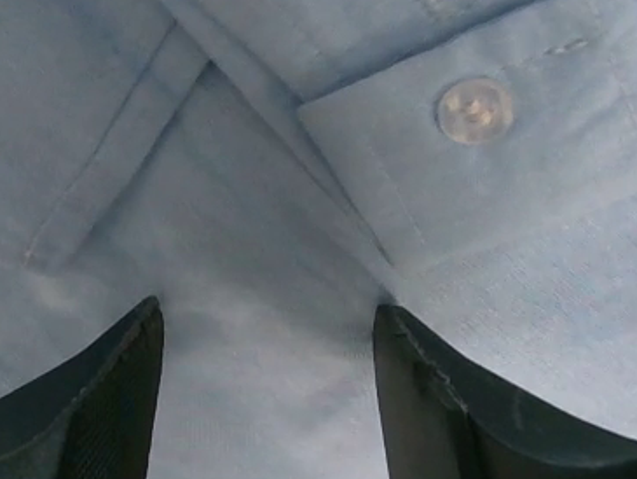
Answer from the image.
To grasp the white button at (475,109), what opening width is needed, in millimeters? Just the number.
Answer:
13
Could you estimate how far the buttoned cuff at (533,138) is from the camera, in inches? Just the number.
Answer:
4.7
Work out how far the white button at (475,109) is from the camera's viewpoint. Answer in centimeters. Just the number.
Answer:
11.7
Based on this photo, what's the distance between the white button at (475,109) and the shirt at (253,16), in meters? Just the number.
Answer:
0.040
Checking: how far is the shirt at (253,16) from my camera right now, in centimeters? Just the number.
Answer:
11.4
